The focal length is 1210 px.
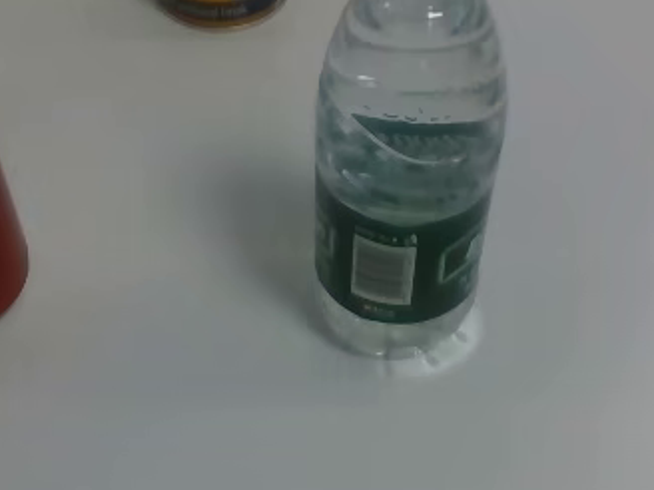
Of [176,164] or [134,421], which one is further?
[176,164]

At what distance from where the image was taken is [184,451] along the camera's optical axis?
41.5cm

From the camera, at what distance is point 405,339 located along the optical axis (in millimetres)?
427

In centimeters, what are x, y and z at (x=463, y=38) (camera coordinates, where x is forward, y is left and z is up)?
(34.8, -3.8, 5.8)

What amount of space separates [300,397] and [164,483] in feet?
0.189

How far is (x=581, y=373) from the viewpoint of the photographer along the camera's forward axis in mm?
439

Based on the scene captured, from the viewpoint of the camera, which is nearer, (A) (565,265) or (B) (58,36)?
(A) (565,265)

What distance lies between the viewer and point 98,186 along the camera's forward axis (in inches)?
19.55

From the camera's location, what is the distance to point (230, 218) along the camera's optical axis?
48.6 centimetres

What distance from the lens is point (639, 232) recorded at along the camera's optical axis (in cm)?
48.4

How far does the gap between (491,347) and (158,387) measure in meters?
0.123

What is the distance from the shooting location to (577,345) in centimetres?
44.7

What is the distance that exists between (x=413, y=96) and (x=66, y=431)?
171mm

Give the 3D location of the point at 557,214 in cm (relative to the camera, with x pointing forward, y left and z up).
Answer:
(49.0, -9.2, 1.2)

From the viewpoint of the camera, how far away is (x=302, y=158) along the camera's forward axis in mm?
509

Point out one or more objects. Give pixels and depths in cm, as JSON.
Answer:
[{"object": "bottle", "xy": [407, 148], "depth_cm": 36.0}]

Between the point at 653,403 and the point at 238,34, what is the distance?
0.253 meters
